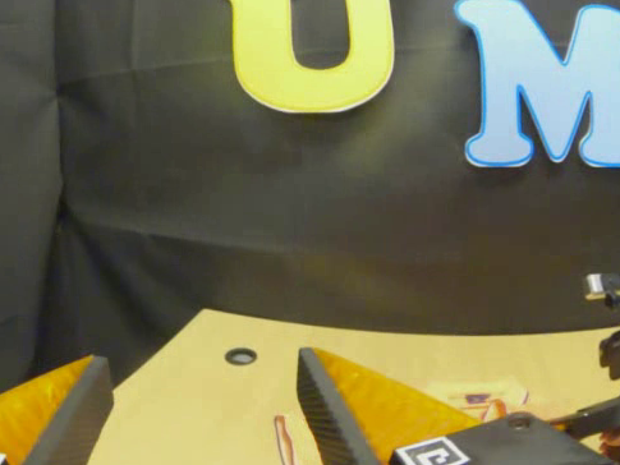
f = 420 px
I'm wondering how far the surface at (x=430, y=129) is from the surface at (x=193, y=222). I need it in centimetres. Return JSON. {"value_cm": 52.5}
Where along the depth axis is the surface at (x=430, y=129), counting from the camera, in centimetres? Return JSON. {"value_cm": 71.9}
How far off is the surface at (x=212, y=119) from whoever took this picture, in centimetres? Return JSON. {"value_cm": 77.4}
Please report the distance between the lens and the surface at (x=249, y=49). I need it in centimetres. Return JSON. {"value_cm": 71.5}
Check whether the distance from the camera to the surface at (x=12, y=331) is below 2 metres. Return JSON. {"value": true}
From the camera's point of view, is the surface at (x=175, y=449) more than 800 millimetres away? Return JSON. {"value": false}
